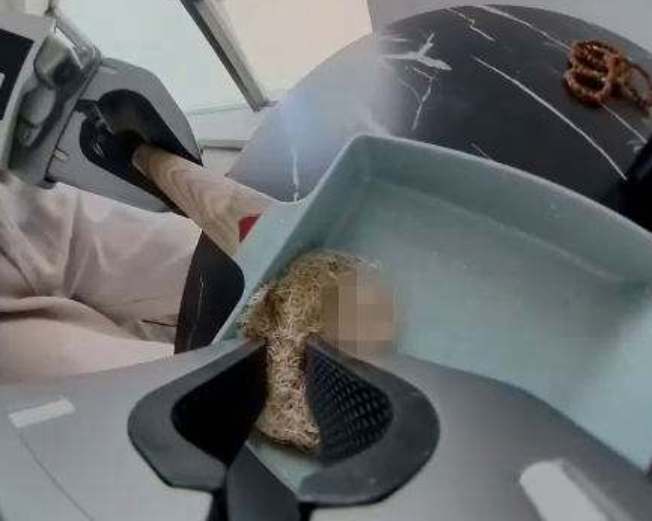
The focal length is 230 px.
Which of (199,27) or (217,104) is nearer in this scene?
(199,27)

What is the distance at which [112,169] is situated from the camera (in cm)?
10.5

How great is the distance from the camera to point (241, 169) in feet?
0.63

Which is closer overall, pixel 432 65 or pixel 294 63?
pixel 432 65

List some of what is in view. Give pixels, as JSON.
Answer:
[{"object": "pale blue square pan", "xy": [526, 252]}]

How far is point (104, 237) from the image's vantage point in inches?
7.67

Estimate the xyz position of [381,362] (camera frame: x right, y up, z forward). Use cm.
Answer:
(2.2, -3.9, 8.6)

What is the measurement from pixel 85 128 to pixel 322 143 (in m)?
0.19

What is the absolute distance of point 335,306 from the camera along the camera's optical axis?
0.12 meters

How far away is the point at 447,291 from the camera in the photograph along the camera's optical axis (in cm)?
11.7

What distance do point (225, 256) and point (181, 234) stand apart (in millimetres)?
166

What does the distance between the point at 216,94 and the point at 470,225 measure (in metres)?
1.81

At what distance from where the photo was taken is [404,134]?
0.514ft

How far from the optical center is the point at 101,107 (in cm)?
9.2

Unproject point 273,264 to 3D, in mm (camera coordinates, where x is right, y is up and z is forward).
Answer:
(-25, -2, 108)

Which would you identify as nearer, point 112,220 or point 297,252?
point 297,252

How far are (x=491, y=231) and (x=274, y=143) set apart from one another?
185 mm

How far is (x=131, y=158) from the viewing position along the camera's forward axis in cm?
13.9
